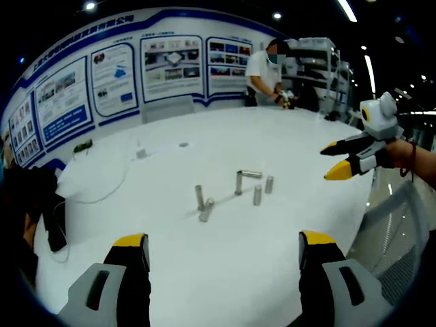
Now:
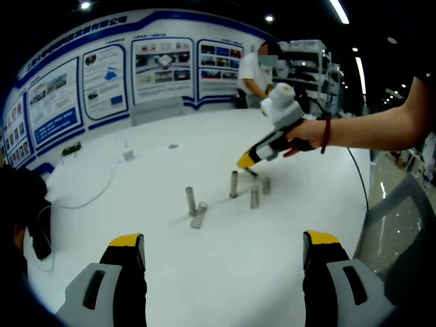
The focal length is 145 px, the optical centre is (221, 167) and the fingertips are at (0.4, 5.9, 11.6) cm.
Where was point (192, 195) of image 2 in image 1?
[201, 192]
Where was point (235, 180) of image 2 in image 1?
[240, 178]
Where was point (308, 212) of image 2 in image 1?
[307, 210]
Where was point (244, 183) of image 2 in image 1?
[248, 181]
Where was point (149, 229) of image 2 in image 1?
[159, 224]
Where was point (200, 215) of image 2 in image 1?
[208, 210]
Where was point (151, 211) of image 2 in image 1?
[162, 207]
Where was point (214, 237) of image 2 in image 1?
[219, 230]
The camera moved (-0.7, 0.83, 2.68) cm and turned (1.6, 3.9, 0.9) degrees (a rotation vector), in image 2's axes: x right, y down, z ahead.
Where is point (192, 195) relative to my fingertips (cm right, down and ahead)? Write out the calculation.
In image 1: (201, 192)
Lens distortion: small
Without the rotation = (201, 192) rotated by (-1.6, -3.9, -0.9) degrees = (191, 197)
Shift in y = 197 − 195 = 2 px, too small to triangulate
Depth ≈ 22.4 cm
Right of the camera ≈ -4.6 cm
Down from the camera ≈ 4.5 cm
Offset = (right, down, depth) − fingertips = (-4.6, 4.5, 22.4) − (0.4, 5.9, 11.6) = (-5.0, -1.4, 10.8) cm
Between the fingers? no
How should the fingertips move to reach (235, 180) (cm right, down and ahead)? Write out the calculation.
In image 1: (240, 178)
Lens distortion: small
Without the rotation = (240, 178) rotated by (-1.6, -3.9, -0.9) degrees = (230, 182)
Shift in x = 230 − 235 = -5 px, too small to triangulate
Depth ≈ 26.6 cm
Right of the camera = (x − centre x) × depth ÷ focal length = (235 − 221) × 26.6 ÷ 145 = 2.6 cm
Down from the camera = (y − centre y) × depth ÷ focal length = (180 − 167) × 26.6 ÷ 145 = 2.4 cm
Offset = (right, down, depth) − fingertips = (2.6, 2.4, 26.6) − (0.4, 5.9, 11.6) = (2.2, -3.5, 15.0) cm
Between the fingers? no
